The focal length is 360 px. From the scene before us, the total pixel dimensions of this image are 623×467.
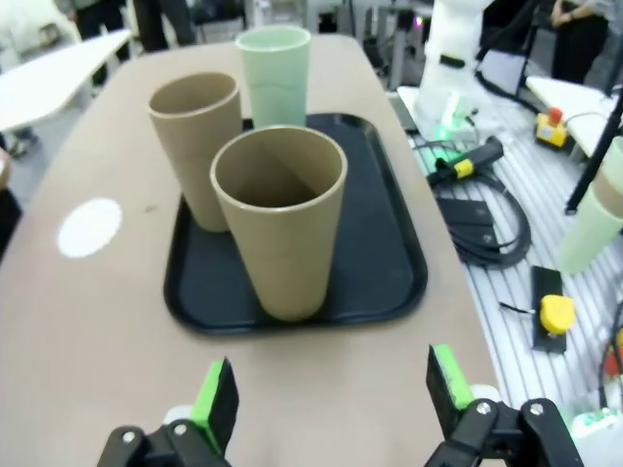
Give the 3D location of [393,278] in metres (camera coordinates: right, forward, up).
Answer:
(0.083, 0.352, -0.045)

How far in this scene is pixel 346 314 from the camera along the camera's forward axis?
32.6 centimetres

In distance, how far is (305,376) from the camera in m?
0.29

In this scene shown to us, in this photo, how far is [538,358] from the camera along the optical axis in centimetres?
42.3

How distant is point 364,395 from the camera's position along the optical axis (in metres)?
0.28

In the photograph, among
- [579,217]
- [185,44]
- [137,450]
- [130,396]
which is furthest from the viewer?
[185,44]

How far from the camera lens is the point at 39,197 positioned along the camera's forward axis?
1.463 ft

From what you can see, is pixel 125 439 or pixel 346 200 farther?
pixel 346 200

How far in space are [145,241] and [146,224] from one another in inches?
1.09

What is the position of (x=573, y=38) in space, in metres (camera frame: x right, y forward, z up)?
(1.415, 1.344, 1.061)

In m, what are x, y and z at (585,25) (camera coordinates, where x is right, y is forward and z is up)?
(1.454, 1.246, 1.117)

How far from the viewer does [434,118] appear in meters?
0.77

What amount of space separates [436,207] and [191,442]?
39.1cm

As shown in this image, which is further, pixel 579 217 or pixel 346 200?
pixel 579 217

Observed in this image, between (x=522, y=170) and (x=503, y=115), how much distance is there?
0.24 metres

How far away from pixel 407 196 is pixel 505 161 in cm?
44.6

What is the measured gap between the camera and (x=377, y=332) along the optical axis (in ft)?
1.04

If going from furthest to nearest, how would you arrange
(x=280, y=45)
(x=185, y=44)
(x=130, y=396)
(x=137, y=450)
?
(x=185, y=44) → (x=280, y=45) → (x=130, y=396) → (x=137, y=450)

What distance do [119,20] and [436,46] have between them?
2.48 m

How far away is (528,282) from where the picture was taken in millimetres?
509

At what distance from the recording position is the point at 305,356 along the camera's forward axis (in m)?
0.30

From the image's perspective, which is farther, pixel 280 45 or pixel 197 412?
pixel 280 45

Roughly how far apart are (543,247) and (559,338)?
0.19 metres
